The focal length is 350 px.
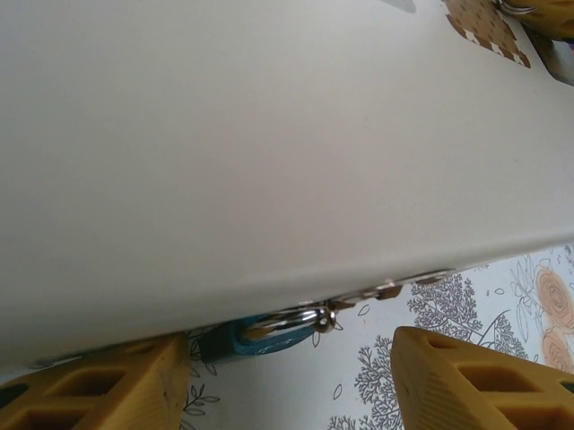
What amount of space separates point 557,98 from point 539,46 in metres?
0.021

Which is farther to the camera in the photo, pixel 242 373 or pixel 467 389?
pixel 242 373

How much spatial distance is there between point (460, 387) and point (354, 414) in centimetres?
7.1

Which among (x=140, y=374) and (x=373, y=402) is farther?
(x=373, y=402)

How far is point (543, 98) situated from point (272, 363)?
0.363ft

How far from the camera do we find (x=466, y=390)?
0.061 metres

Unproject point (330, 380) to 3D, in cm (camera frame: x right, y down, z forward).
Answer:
(1.6, 5.7, 12.2)

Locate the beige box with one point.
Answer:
(270, 152)

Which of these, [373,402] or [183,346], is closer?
[183,346]

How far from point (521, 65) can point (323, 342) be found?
0.344 feet

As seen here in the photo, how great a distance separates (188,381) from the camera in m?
0.099

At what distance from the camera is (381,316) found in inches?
5.67

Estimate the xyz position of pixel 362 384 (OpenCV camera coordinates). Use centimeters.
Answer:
(2.9, 6.1, 12.7)

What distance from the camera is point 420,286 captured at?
163 mm

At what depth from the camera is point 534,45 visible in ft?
0.348

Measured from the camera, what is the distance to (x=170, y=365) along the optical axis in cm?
8.1

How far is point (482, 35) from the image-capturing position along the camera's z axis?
89mm

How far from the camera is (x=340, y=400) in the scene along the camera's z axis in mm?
120

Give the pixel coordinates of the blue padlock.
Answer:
[261,339]
